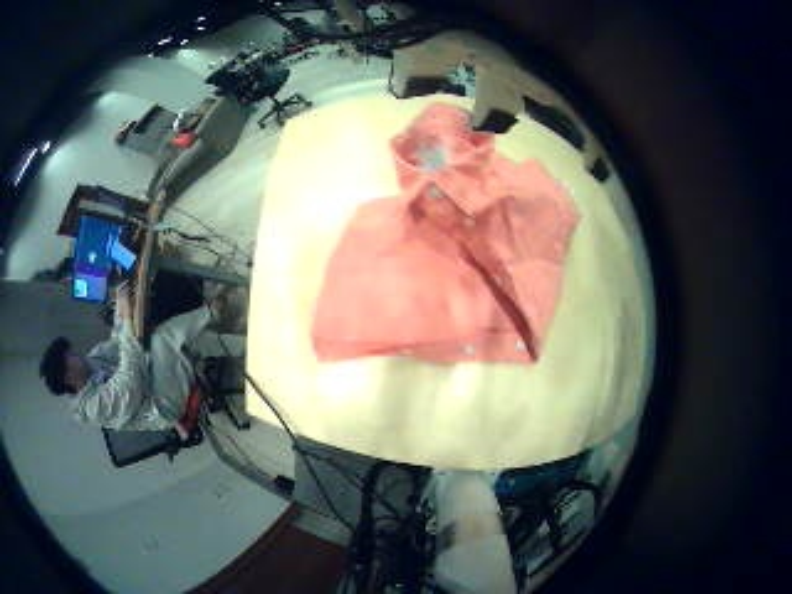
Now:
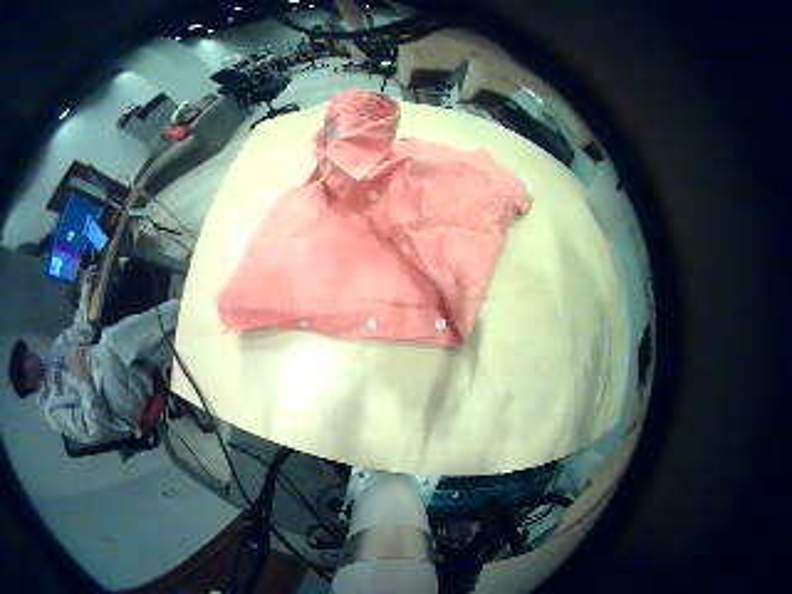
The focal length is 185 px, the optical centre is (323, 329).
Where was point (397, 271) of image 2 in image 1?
[487, 296]
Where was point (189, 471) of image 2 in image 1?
[239, 469]
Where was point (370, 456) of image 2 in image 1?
[455, 460]
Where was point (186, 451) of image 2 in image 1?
[234, 449]
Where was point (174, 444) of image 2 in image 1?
[221, 442]
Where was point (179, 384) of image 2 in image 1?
[254, 405]
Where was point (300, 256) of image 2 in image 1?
[392, 280]
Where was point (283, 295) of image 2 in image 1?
[383, 325]
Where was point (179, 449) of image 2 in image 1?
[226, 446]
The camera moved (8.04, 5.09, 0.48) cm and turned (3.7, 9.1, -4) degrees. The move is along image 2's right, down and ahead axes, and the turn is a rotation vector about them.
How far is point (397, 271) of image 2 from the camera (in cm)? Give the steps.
Match in image 1: (487, 296)
Lens distortion: too large to triangulate
Depth ~ 19.1 cm
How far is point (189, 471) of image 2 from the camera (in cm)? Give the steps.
Match in image 1: (239, 469)
Lens distortion: too large to triangulate
Depth ~ 113.4 cm
